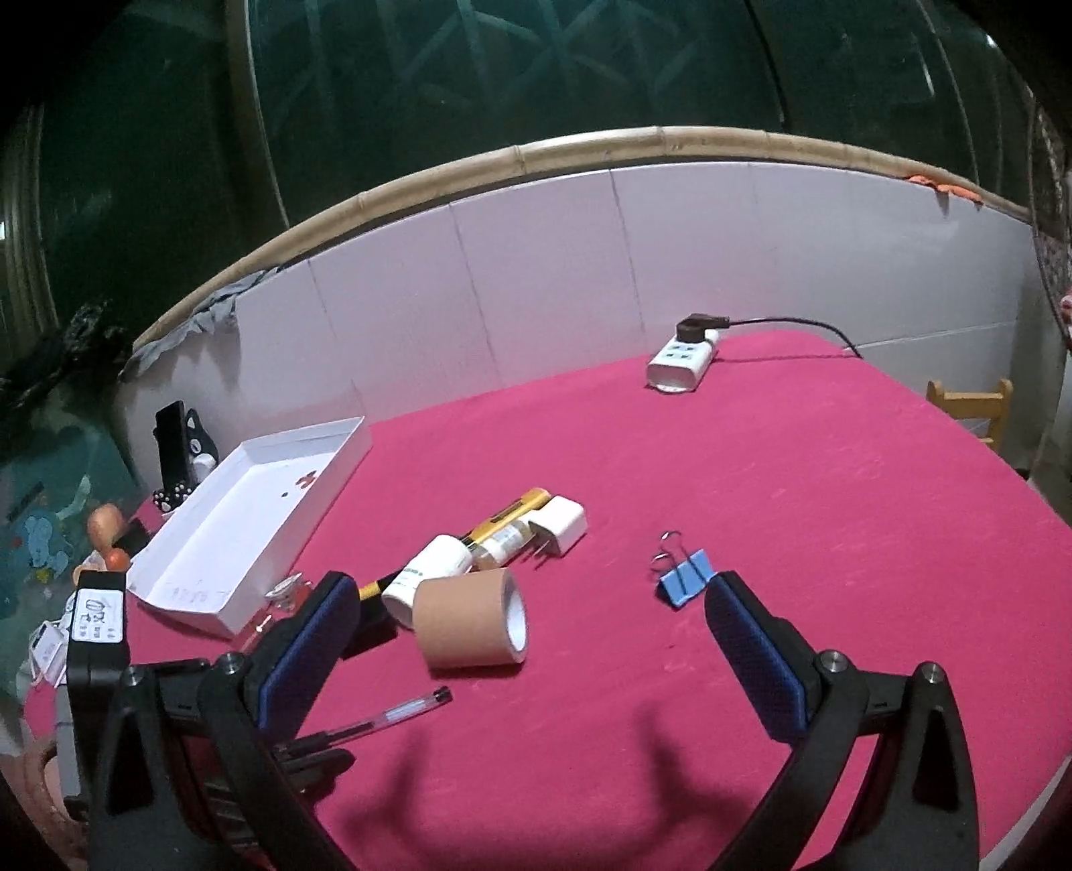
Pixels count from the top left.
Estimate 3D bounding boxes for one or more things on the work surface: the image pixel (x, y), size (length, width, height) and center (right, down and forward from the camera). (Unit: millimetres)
1. brown tape roll: [474, 619]; [53, 41, 51]; [-32, 105, 201] mm
2. white power adapter: [557, 525]; [33, 29, 26]; [15, 64, 272] mm

